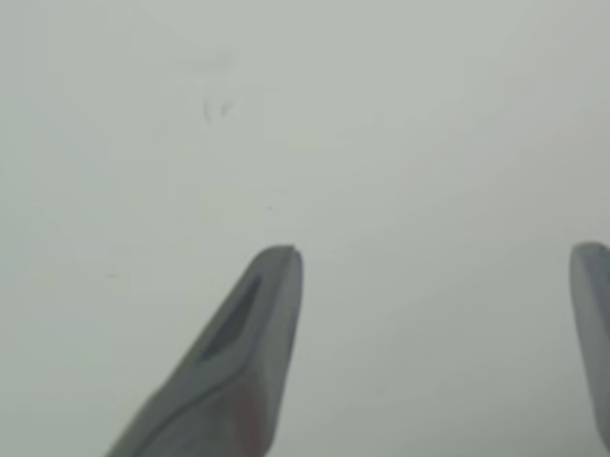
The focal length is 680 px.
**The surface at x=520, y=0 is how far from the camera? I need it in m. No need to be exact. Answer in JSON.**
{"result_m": 0.47}

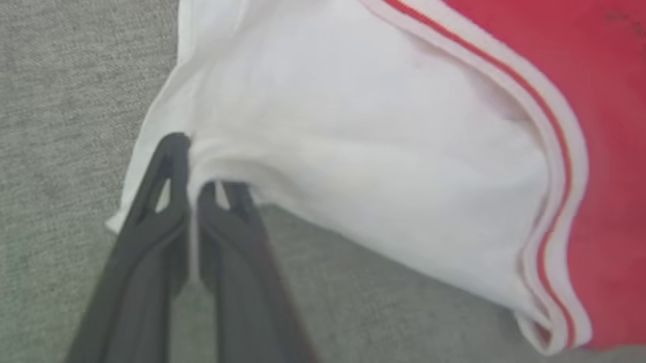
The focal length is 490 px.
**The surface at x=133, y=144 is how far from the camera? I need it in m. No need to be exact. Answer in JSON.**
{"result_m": 0.13}

